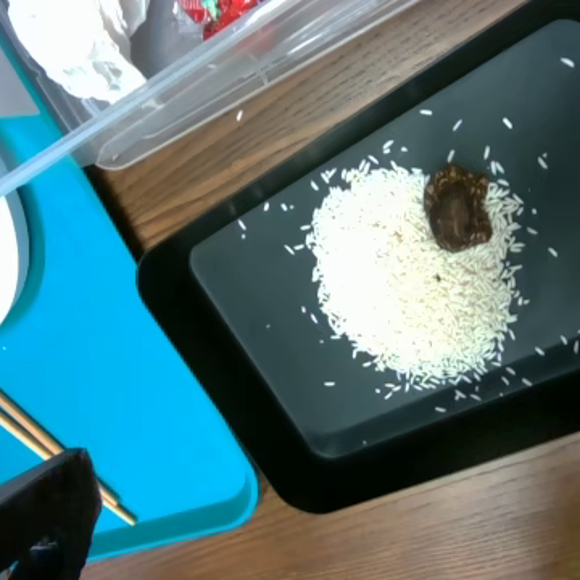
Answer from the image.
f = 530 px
Along the approach vector, what's the offset from the TCP to the black tray near [342, 445]? Use centimeters. Round it. Number only.
20
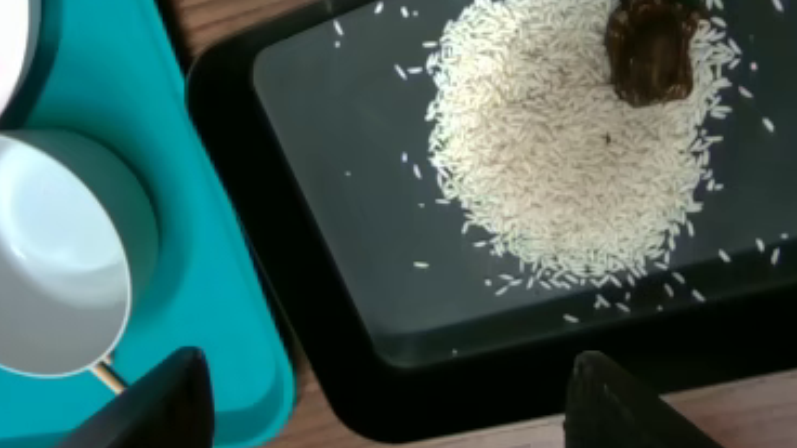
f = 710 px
Along the approach vector, what's the offset from the TCP to the black tray near [442, 358]? Use centimeters. Round it. Number only.
18
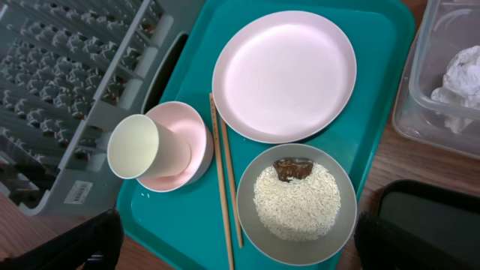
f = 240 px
Along the approach vector, what's the offset from the TCP to the white plate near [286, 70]? Use centimeters. Round it. Number only.
26
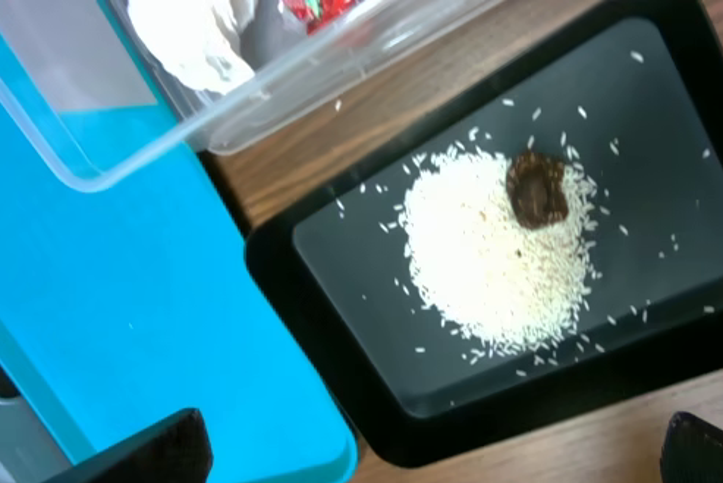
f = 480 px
Along the approach vector, what's the offset from the TCP to the black tray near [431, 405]? Use centimeters. Round it. Number only.
20
